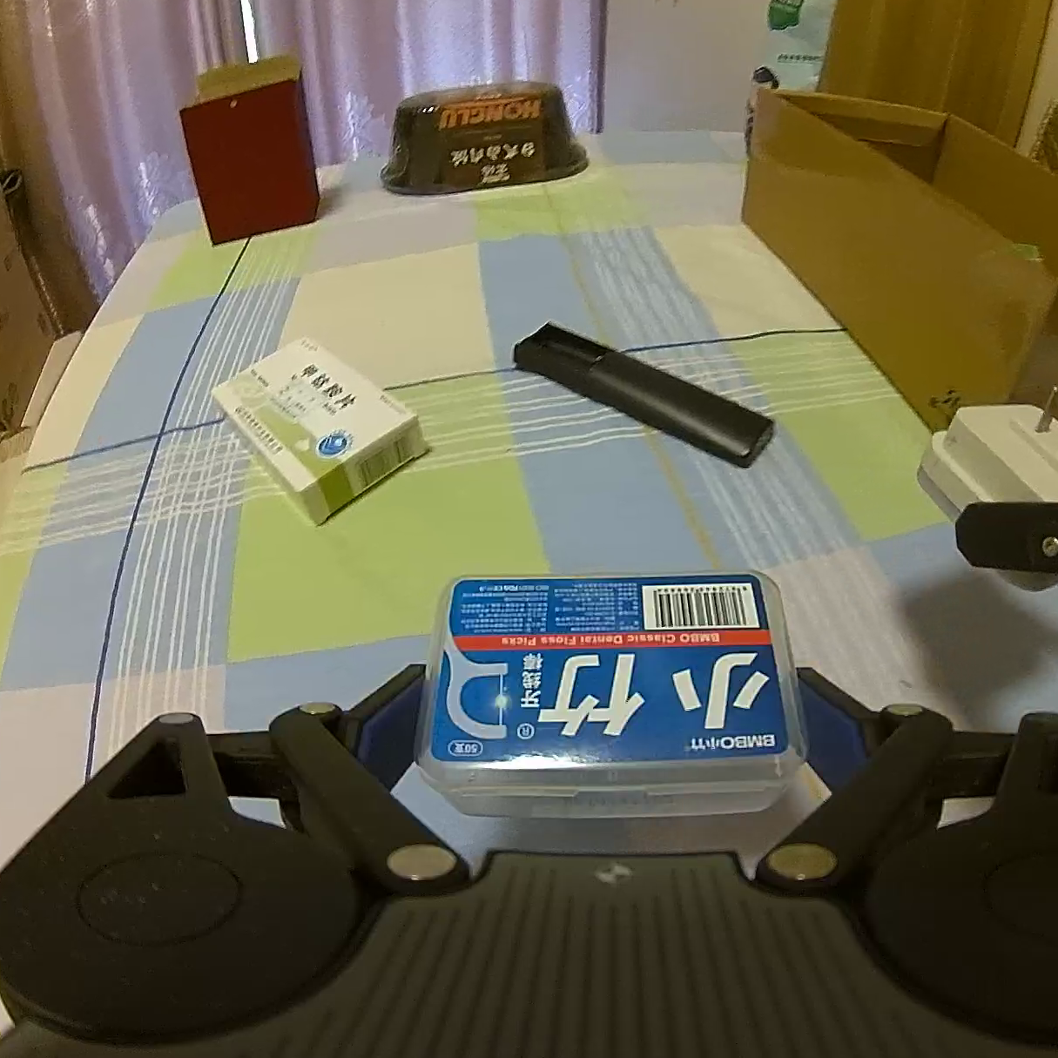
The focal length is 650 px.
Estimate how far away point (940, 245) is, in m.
0.30
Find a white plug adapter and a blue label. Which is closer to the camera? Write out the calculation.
White plug adapter: pixel (993, 451), depth ≈ 17.1 cm
Blue label: pixel (635, 668), depth ≈ 13.4 cm
Compare the depths: 13.4 < 17.1
Closer: blue label
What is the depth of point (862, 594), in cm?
27.4
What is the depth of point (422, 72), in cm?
120.4
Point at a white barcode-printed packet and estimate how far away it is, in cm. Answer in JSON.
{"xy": [325, 432], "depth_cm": 29.5}
